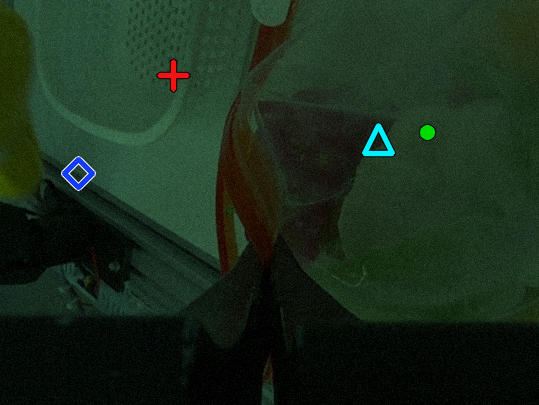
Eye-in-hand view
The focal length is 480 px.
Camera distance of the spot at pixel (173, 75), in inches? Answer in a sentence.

I'd estimate 18.6 inches.

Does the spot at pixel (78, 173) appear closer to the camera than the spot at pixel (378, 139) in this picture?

No.

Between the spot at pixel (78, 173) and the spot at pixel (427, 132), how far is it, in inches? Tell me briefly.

Approximately 20.5 inches.

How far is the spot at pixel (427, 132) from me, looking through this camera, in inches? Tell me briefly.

Around 8.5 inches.

